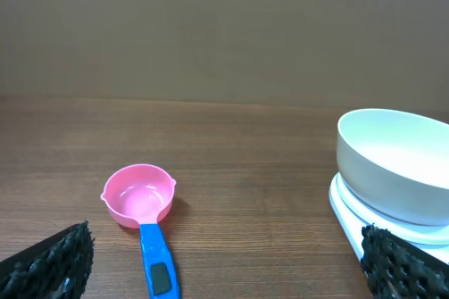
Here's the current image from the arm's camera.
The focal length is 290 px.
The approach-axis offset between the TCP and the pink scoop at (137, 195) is 20.7 centimeters.
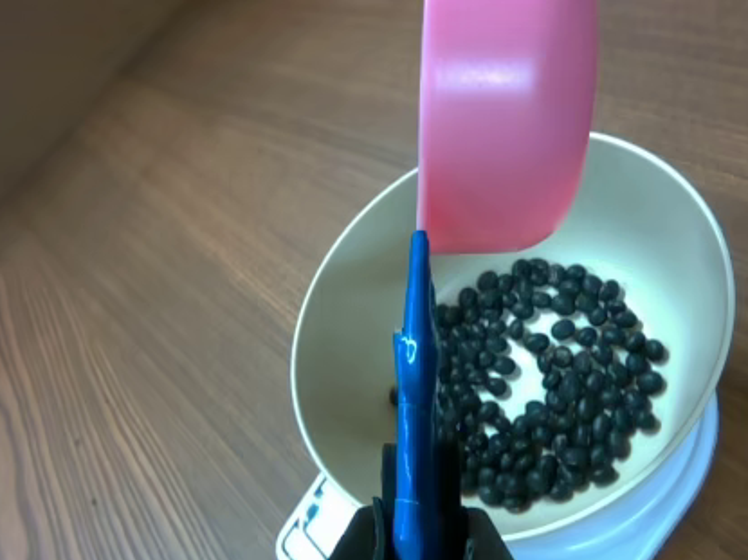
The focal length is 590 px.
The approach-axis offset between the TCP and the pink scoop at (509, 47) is 5.1 centimeters.
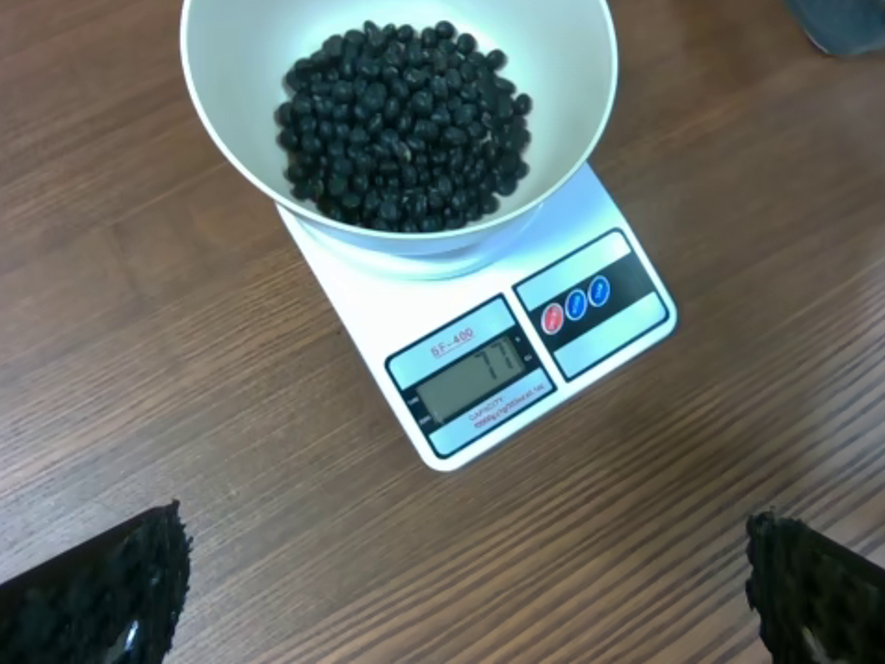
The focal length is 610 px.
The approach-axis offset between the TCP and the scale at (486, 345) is 19.1 centimeters.
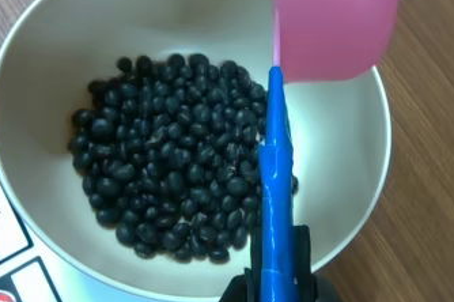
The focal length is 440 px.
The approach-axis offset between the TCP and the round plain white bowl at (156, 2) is 16.7 centimeters.
